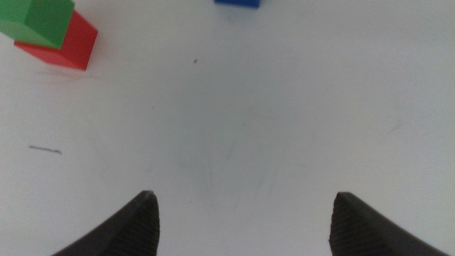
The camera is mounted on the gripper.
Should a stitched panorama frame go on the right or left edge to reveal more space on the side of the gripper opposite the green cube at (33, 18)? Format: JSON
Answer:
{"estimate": "right"}
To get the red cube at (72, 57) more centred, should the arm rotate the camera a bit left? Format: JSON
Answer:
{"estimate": "yes"}
